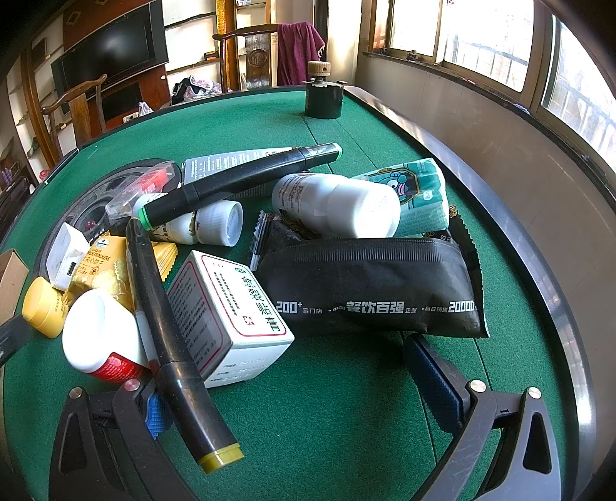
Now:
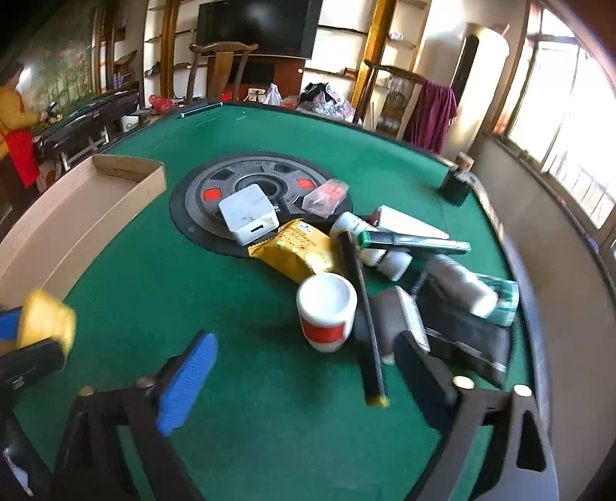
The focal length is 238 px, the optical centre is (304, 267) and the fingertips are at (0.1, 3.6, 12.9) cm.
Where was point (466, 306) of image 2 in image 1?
[343, 230]
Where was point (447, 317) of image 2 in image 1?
[314, 268]
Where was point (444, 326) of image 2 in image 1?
[308, 287]
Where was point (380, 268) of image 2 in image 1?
[201, 240]
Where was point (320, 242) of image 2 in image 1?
[116, 251]
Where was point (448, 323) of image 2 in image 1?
[317, 278]
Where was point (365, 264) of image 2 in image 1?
[184, 243]
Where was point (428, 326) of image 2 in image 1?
[278, 298]
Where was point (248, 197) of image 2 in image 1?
[60, 238]
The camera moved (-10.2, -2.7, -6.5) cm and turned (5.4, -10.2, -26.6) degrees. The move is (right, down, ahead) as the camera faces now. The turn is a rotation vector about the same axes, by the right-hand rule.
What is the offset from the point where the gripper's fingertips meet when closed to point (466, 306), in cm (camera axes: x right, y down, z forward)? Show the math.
Match in image 1: (343, 230)
Lens distortion: too large to triangulate
Depth by eye ≈ 17.0 cm
Right of the camera ≈ 14.2 cm
Down from the camera ≈ 3.4 cm
From the fingertips = (right, down, depth) - fingertips = (14.2, 3.4, 17.0) - (0.1, 3.6, 12.9) = (14.1, -0.2, 4.1) cm
If I closed now, would that point be between the fingertips? no
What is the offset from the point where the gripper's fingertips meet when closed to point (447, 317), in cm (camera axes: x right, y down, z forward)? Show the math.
Match in image 1: (314, 268)
Lens distortion: too large to triangulate
Depth by eye ≈ 16.8 cm
Right of the camera ≈ 11.9 cm
Down from the camera ≈ 4.2 cm
From the fingertips = (right, down, depth) - fingertips = (11.9, 4.2, 16.8) - (0.1, 3.6, 12.9) = (11.8, 0.6, 3.9) cm
If I closed now, would that point be between the fingertips? no
